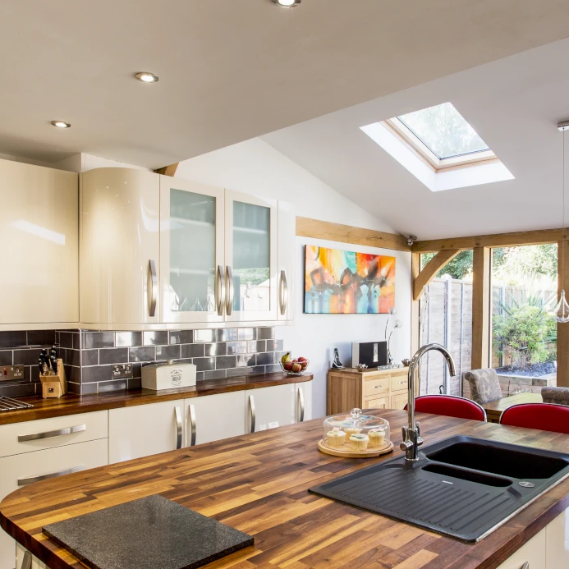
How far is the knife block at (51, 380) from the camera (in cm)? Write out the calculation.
Endpoints: (58, 359), (58, 398)
True size ≈ 22.3 cm
Size in pixels = 398 − 359 = 39 px
Focal length ≈ 520 px
Depth = focal length × true size ÷ size in pixels = 520 × 22.3 ÷ 39 = 297.3 cm
